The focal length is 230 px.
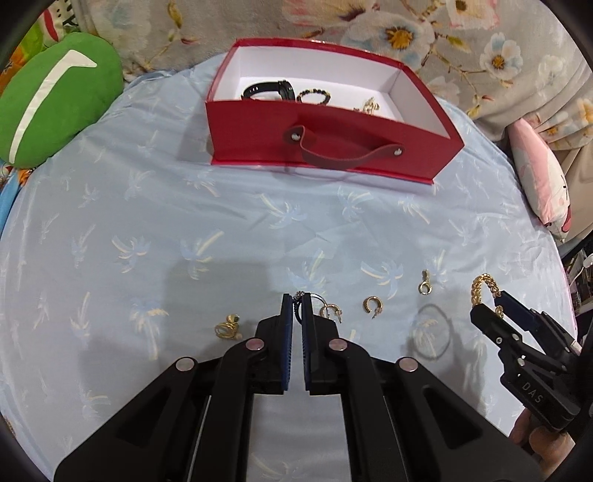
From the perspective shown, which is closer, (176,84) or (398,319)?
(398,319)

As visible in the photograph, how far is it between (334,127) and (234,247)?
0.529ft

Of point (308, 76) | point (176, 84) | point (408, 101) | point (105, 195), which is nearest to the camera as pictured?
point (105, 195)

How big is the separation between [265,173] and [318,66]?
278mm

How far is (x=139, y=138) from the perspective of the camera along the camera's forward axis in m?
0.26

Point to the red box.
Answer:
(333, 136)

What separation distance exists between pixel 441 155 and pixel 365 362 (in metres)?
0.30

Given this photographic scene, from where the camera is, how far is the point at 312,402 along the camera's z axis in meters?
0.15

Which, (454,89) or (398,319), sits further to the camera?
(454,89)

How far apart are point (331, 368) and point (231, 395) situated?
0.03 metres

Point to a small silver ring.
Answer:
(315, 298)

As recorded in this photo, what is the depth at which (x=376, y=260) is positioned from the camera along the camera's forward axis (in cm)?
22.8

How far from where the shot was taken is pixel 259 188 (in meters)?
0.25

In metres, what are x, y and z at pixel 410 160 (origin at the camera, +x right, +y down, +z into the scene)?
(0.154, -0.108, 0.268)

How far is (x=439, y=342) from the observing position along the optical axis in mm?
192

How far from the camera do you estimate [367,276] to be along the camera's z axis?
21.7 centimetres

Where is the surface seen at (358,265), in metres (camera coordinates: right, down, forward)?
(0.062, 0.025, 0.222)

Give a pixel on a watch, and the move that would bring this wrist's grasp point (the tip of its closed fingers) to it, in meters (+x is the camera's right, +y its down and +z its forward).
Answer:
(270, 86), offset (-0.042, -0.283, 0.177)

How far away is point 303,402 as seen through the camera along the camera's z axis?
0.15m

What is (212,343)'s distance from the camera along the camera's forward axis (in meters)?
0.17
